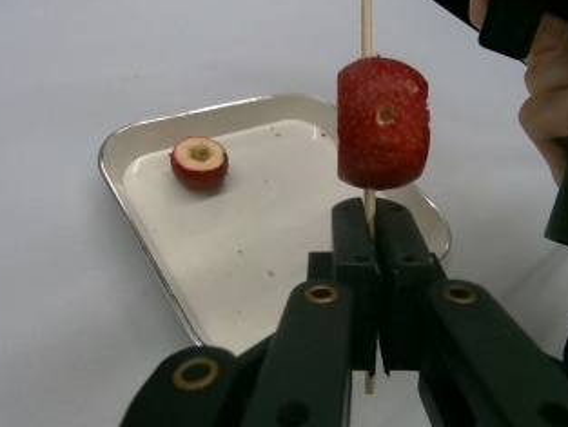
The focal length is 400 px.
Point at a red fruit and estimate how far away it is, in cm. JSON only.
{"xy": [383, 133], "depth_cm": 8.3}
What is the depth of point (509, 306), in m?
0.222
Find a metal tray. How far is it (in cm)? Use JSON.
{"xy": [229, 238], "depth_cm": 19.9}
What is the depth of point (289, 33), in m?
0.365
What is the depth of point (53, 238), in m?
0.177
